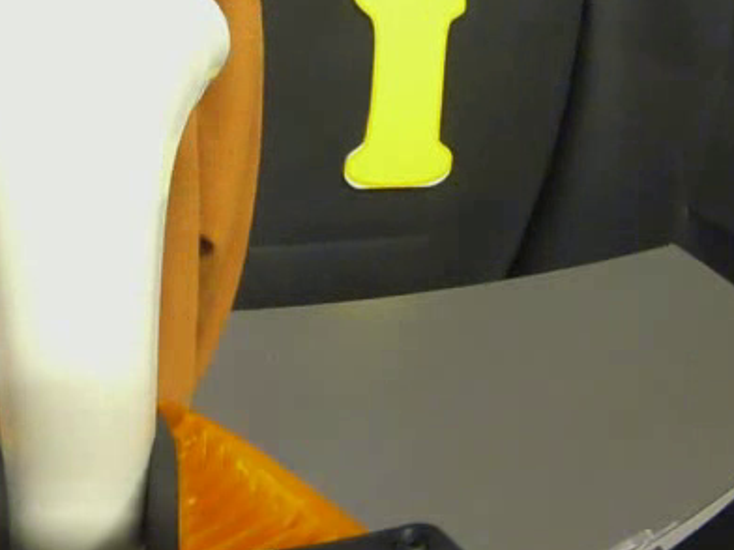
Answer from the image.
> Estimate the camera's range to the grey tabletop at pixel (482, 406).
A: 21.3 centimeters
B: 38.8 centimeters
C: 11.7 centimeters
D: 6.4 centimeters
B: 38.8 centimeters
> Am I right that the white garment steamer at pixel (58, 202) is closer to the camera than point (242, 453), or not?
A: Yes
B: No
A: Yes
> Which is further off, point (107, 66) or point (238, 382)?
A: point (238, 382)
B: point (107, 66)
A: point (238, 382)
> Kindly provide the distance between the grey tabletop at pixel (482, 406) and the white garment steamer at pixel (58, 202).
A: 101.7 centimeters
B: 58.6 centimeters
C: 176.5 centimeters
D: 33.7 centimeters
D: 33.7 centimeters
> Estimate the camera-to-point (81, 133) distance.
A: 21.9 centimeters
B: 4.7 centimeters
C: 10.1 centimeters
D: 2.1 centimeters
C: 10.1 centimeters
